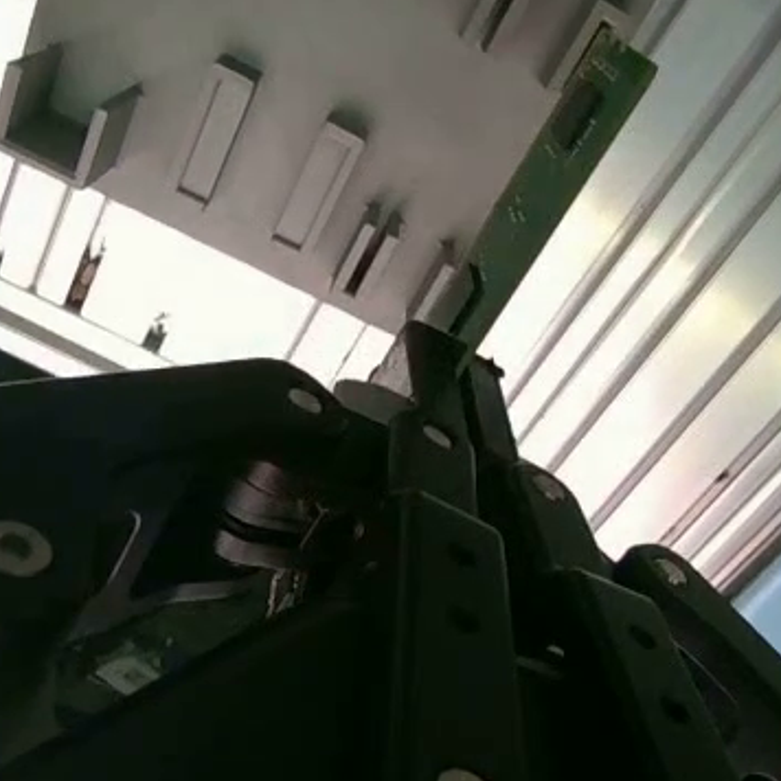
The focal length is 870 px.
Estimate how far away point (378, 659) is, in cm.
7.9
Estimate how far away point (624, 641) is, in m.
0.093
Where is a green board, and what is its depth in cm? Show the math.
Pixel: (556, 176)
Endpoints: (451, 329), (630, 48)
Span in pixels = √((630 - 451)² + (329 - 48)²) = 333 px
Real span ≈ 6.0 cm
Distance from the camera = focal length × real span / span in pixels = 870 × 6.0 / 333 = 15.7 cm
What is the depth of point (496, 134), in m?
0.345
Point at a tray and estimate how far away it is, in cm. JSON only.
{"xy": [301, 23], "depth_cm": 32.7}
